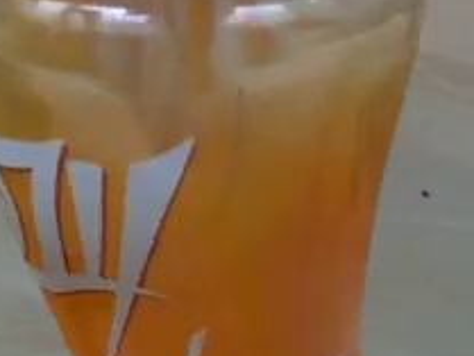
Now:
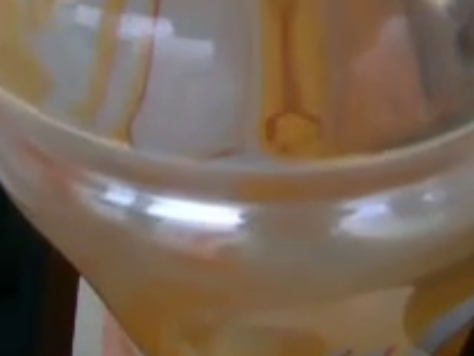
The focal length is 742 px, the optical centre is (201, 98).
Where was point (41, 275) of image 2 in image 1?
on the gripper
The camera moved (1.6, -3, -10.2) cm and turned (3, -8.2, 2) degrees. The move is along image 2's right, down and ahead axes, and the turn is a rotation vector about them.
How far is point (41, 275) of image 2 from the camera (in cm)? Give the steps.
Same point in image 1: it moves with the camera, so can't triangulate
Depth: about 8.3 cm
